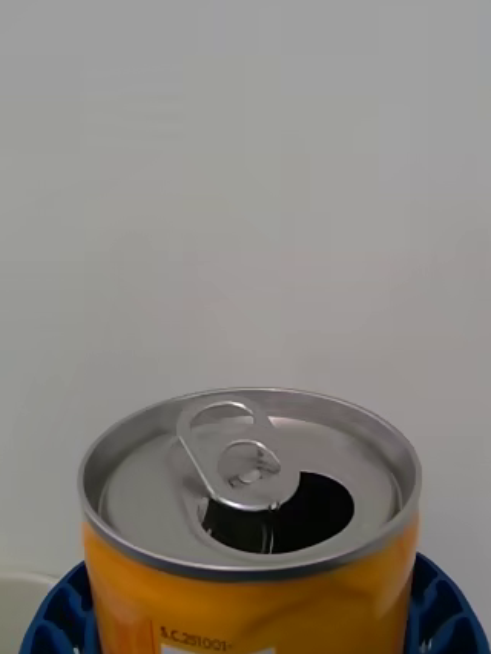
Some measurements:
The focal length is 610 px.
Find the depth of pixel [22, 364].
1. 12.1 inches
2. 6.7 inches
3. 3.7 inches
1
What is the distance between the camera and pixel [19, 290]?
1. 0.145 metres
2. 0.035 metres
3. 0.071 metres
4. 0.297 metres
4
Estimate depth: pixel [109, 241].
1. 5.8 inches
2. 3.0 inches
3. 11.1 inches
3
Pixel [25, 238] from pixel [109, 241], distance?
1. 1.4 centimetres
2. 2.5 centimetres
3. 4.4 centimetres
3
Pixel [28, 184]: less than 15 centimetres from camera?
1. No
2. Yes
1
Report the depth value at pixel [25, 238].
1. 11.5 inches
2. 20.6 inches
1
